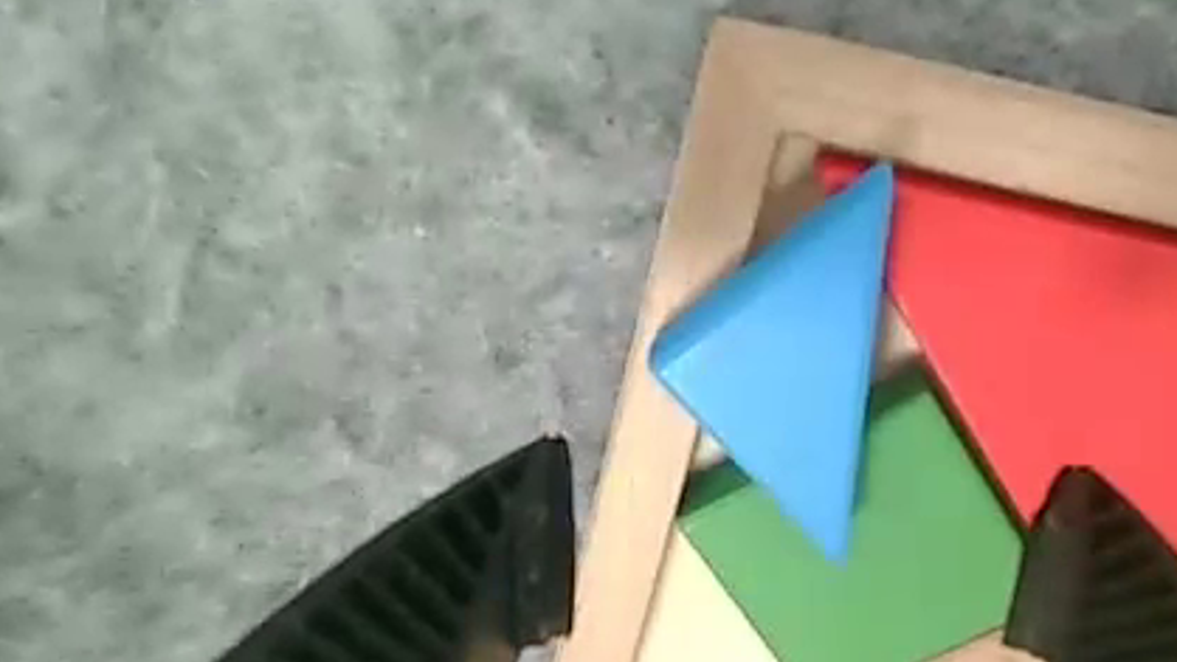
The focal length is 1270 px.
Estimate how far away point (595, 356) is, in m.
0.161
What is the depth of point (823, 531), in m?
0.153
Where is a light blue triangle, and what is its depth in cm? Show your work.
Position in the image: (792, 347)
Edge pixels: (660, 334), (875, 365)
Apparent span = √((875 − 660)² + (365 − 334)²) = 217 px
Real span ≈ 2.5 cm
Depth = focal length × real span / apparent span = 1270 × 2.5 / 217 = 14.6 cm
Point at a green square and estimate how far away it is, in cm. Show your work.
Position in the image: (899, 581)
Edge pixels: (738, 607), (992, 478)
Apparent span = √((992 − 738)² + (607 − 478)²) = 285 px
Real span ≈ 3.6 cm
Depth = focal length × real span / apparent span = 1270 × 3.6 / 285 = 16.0 cm
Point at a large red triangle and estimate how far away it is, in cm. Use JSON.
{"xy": [1153, 353], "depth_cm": 14.8}
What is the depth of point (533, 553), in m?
0.117
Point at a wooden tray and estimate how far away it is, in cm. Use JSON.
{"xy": [730, 173], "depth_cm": 14.3}
